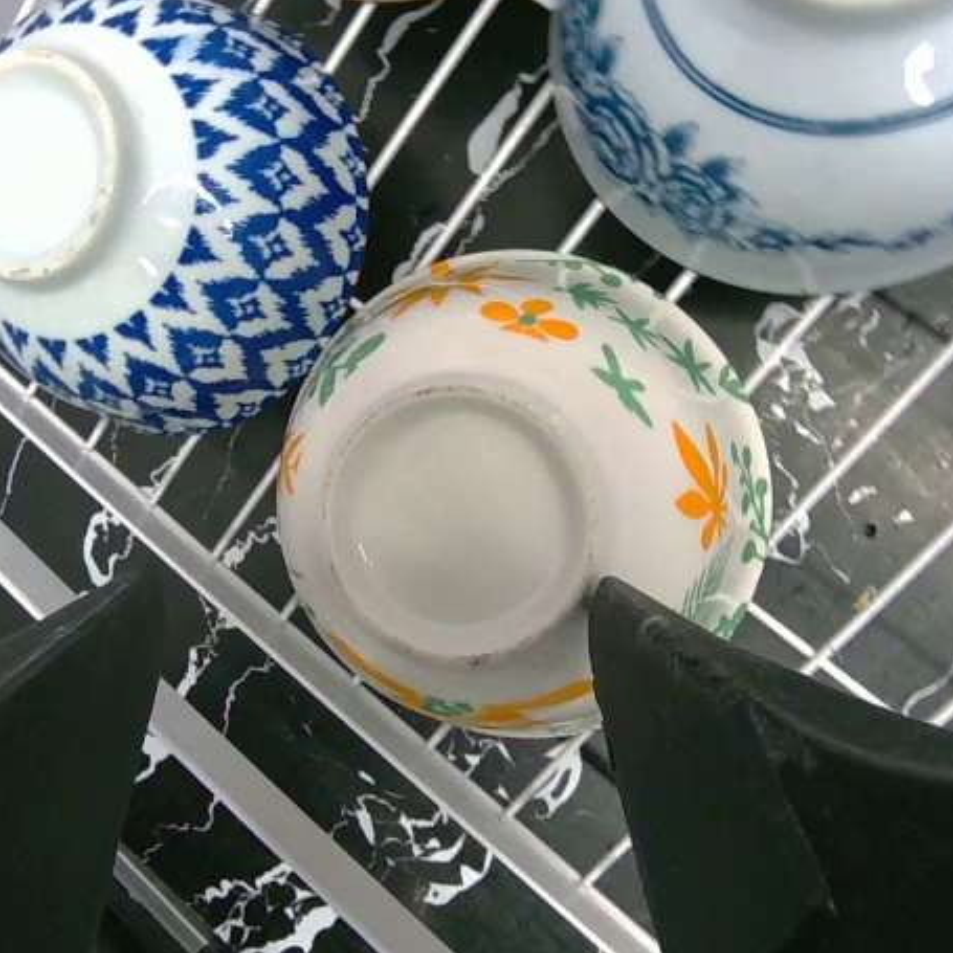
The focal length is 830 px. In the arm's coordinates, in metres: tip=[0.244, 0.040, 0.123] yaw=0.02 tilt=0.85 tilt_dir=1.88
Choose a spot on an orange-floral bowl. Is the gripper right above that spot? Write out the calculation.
Orange-floral bowl: at (520, 428)
Spot straight below the gripper: (372, 596)
Gap right in the image ≈ 0.027 m
Gap up in the image ≈ 0.030 m
Image right, in the arm's axes = (cos(yaw), sin(yaw)) = (cos(0.02), sin(0.02)) = (1.000, 0.020)
Image up, in the arm's axes = (-sin(yaw), cos(yaw)) = (-0.020, 1.000)
Move = gap right × image right + gap up × image up = 0.027 × (1.000, 0.020) + 0.030 × (-0.020, 1.000) = (0.026, 0.031) m
New position = tip + move = (0.244, 0.040) + (0.026, 0.031) = (0.270, 0.071) m
Distance to move = √(0.026² + 0.031²) = 0.040 m
Lined up (within 0.02 m)? 0.040 ≥ 0.02, so no
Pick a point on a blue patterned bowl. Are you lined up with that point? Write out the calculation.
Blue patterned bowl: at (153, 193)
Spot straight below the gripper: (372, 596)
Gap right in the image ≈ -0.052 m
Gap up in the image ≈ 0.079 m
Image right, in the arm's axes = (cos(yaw), sin(yaw)) = (cos(0.02), sin(0.02)) = (1.000, 0.020)
Image up, in the arm's axes = (-sin(yaw), cos(yaw)) = (-0.020, 1.000)
Move = gap right × image right + gap up × image up = -0.052 × (1.000, 0.020) + 0.079 × (-0.020, 1.000) = (-0.054, 0.078) m
New position = tip + move = (0.244, 0.040) + (-0.054, 0.078) = (0.190, 0.118) m
Distance to move = √((-0.054)² + 0.078²) = 0.095 m
Lined up (within 0.02 m)? 0.095 ≥ 0.02, so no
